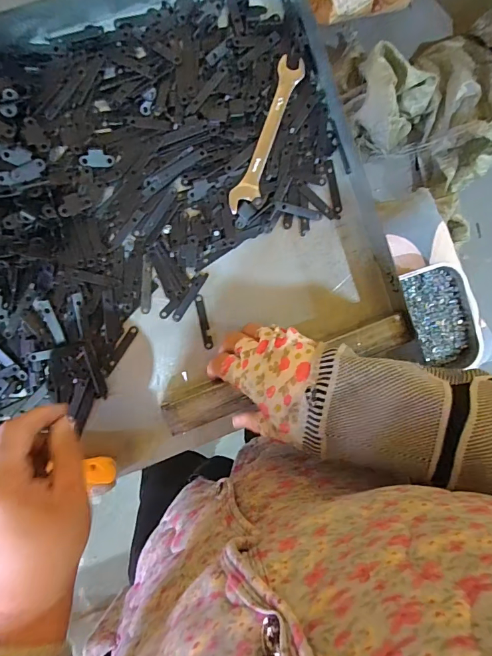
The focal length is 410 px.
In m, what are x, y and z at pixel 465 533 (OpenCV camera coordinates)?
(0.104, 0.097, 0.192)

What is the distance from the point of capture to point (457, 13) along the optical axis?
3.948ft

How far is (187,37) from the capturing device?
0.36 metres

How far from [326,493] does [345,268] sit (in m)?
0.21

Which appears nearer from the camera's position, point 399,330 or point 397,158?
point 399,330

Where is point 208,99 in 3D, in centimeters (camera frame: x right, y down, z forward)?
(-3.4, -20.5, 36.5)

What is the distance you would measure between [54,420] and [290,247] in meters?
0.25

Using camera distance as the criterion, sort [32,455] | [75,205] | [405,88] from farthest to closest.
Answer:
1. [405,88]
2. [75,205]
3. [32,455]

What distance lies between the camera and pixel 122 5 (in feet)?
1.19

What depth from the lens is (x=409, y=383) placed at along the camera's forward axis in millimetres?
287

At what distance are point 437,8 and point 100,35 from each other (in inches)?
50.18

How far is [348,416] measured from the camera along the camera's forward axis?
0.972ft

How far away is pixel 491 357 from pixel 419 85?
791 mm

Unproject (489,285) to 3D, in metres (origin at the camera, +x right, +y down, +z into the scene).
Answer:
(0.793, -0.140, 1.324)

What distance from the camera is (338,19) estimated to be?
1.06m

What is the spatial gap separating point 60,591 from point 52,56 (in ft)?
1.36

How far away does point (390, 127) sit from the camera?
1.11m

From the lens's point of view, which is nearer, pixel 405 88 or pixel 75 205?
pixel 75 205

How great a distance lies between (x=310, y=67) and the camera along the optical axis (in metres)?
0.38

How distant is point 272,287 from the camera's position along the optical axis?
39.5 centimetres

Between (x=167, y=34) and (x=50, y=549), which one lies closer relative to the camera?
(x=50, y=549)

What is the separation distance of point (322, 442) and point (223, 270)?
0.18 m

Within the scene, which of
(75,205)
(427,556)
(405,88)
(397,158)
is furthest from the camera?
(397,158)
